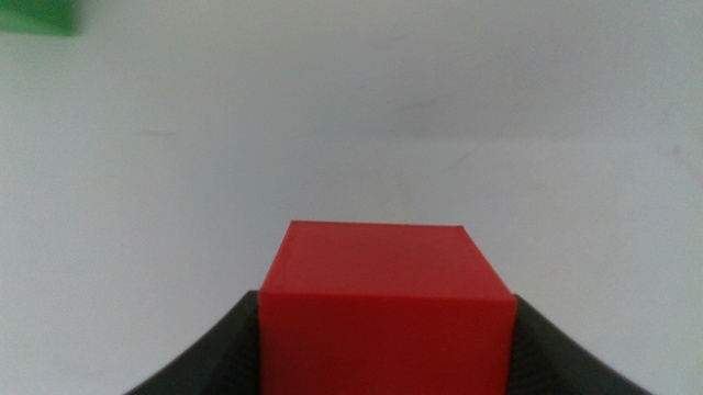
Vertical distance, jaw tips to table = 112 millimetres
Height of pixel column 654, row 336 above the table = 0 millimetres
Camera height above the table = 225 millimetres
